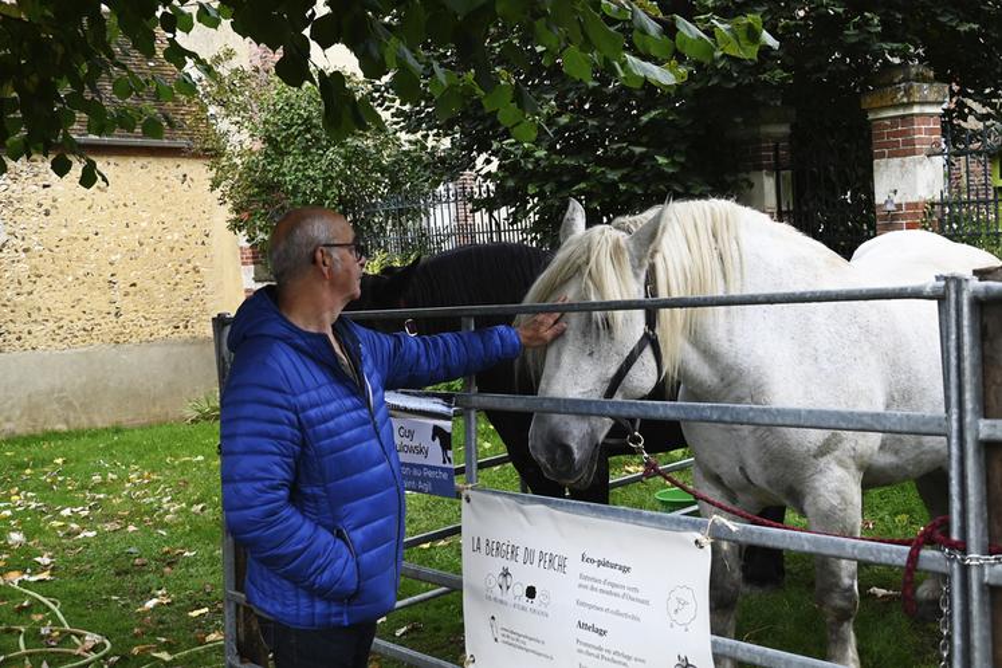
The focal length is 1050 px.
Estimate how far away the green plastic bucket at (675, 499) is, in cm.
614.8
